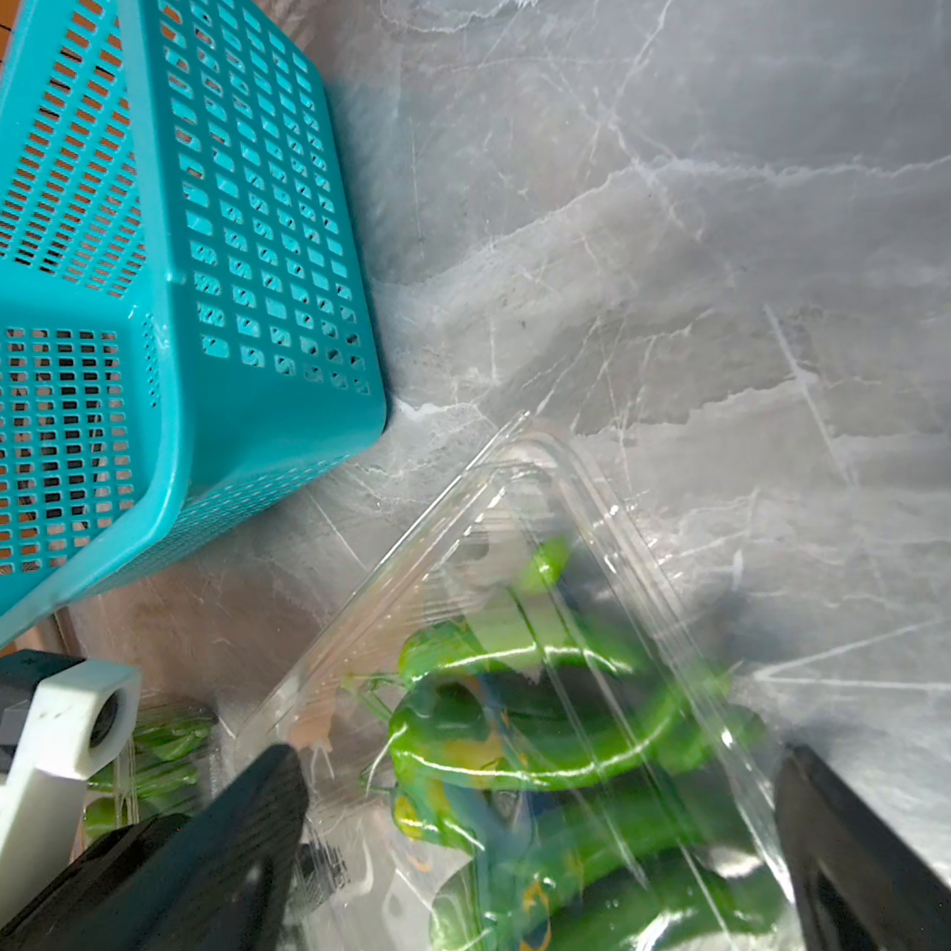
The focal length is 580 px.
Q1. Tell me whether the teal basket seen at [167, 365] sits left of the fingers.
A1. yes

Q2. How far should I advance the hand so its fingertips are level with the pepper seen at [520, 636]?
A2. around 9.1 cm

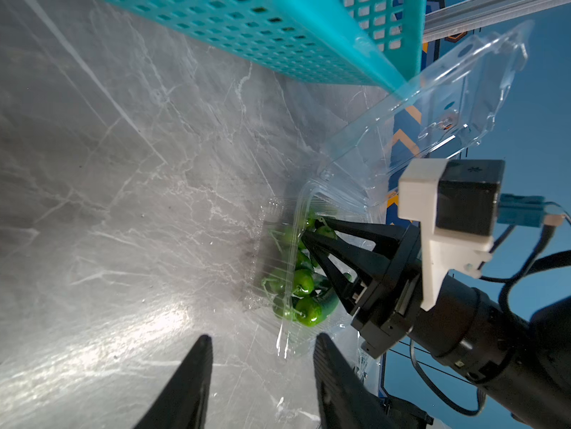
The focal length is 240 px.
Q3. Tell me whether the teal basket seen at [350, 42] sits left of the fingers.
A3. no

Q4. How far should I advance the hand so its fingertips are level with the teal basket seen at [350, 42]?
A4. around 8.9 cm

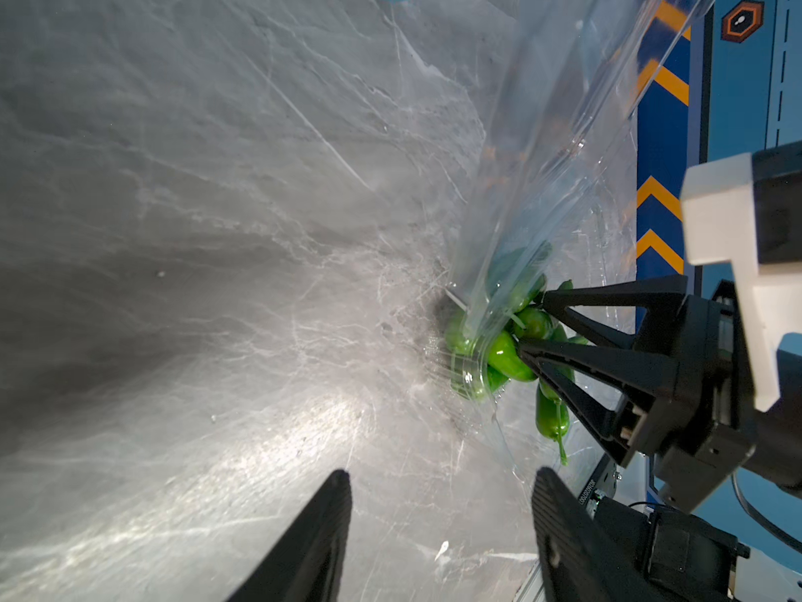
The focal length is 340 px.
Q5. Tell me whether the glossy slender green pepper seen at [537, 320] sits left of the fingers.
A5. no

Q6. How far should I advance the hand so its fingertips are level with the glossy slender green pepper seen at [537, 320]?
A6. around 12.0 cm

